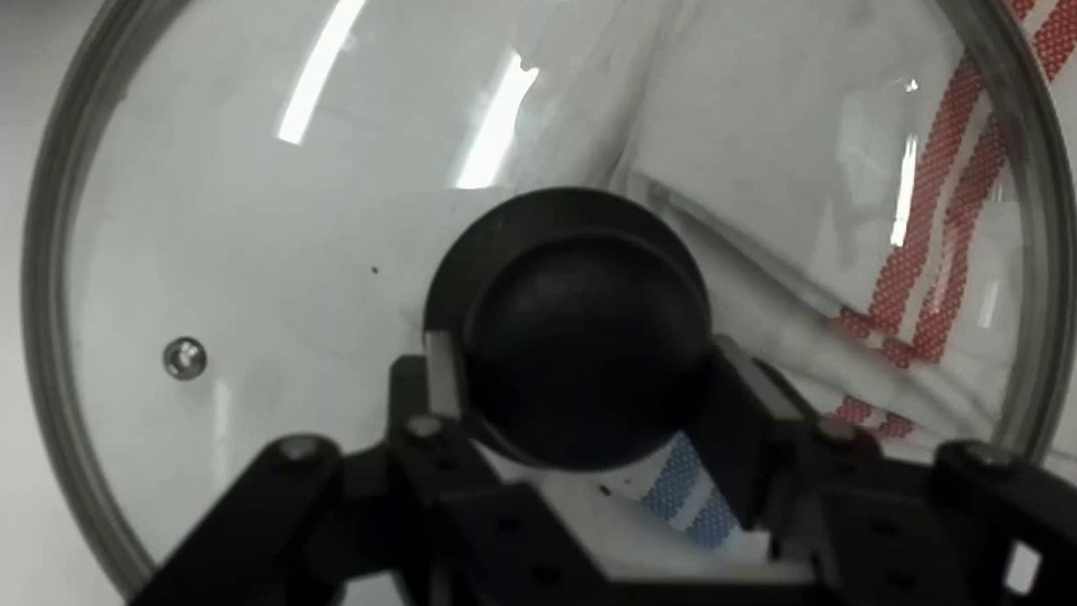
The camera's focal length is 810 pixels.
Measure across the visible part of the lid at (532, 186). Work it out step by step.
True size ≈ 24.6 cm
Edge pixels: (26, 262), (1052, 110)
Apparent size = √((1052 − 26)² + (262 − 110)²) = 1037 px
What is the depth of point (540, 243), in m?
0.16
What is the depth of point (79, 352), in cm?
21.6
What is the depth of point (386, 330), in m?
0.22
